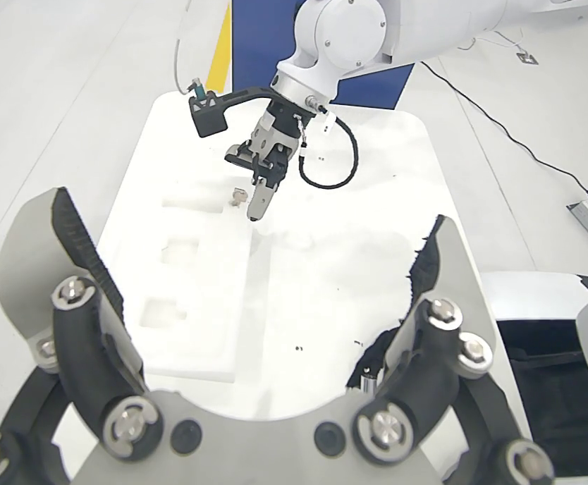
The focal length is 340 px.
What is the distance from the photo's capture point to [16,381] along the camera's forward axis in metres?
0.870

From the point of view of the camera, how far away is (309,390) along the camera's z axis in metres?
0.438

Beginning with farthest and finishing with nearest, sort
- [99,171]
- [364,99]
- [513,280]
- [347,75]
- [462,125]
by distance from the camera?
[462,125] → [99,171] → [513,280] → [364,99] → [347,75]

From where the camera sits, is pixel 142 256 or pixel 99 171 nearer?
pixel 142 256

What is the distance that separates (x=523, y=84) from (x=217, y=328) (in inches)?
97.63

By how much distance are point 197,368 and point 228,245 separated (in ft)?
0.553

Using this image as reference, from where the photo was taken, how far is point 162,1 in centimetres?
203.9

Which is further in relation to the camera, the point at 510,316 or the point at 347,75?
the point at 510,316

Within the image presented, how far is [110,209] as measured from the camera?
119.9 centimetres

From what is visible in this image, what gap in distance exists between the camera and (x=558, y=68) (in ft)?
7.328

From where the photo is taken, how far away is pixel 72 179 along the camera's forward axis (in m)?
1.237

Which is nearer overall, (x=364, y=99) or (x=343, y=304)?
(x=343, y=304)

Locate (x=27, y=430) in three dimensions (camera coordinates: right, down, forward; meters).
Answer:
(-0.060, 0.043, 0.073)

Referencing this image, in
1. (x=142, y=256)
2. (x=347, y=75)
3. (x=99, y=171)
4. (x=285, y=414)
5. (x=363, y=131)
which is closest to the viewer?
(x=347, y=75)

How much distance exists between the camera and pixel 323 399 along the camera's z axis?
436 mm

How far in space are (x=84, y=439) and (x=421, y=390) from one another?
0.424 metres

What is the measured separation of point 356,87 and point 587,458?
893mm

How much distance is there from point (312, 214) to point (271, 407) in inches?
11.67

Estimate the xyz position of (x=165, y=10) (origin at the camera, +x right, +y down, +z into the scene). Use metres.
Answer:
(-0.843, -1.525, 1.969)

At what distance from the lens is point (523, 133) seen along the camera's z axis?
1.789 metres

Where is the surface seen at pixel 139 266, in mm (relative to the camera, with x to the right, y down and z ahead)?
(-213, 34, 452)

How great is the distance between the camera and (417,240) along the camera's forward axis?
583 millimetres

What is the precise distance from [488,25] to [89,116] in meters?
1.609
